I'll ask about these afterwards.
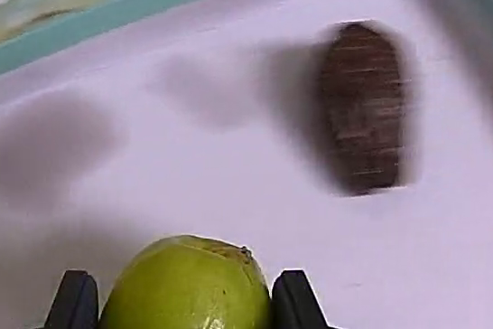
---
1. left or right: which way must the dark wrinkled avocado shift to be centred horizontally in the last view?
left
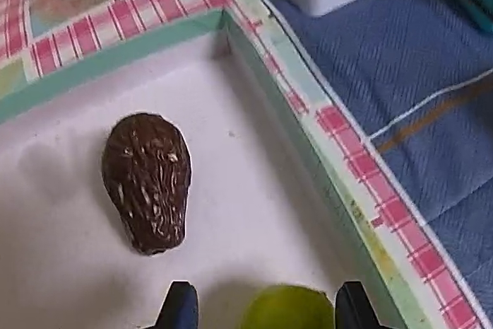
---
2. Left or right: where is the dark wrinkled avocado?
left
